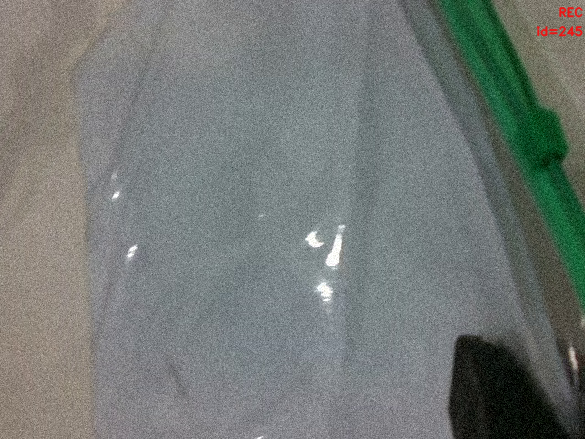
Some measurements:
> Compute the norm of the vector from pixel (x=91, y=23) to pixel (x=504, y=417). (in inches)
14.2 inches
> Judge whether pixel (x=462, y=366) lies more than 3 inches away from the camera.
yes
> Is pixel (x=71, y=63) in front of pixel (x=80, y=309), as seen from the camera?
no
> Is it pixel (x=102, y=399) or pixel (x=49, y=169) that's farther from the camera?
pixel (x=49, y=169)
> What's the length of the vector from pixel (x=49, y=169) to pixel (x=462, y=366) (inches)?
12.7 inches
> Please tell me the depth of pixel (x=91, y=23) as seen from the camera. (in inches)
14.5 inches
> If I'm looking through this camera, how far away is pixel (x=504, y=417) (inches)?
3.6 inches
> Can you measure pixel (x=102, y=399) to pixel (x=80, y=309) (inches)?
2.1 inches
